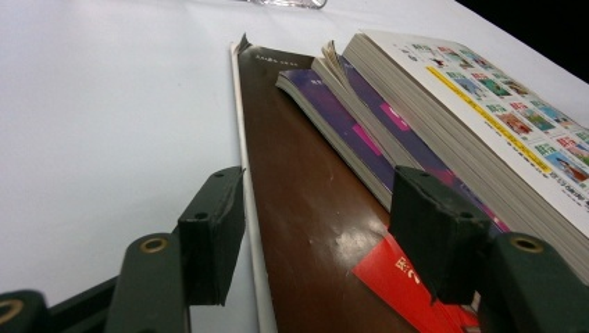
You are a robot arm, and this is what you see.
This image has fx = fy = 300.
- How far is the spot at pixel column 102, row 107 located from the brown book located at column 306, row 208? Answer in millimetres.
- 117 mm.
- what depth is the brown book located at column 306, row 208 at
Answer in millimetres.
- 142 mm.
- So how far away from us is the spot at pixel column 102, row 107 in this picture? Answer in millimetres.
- 154 mm.
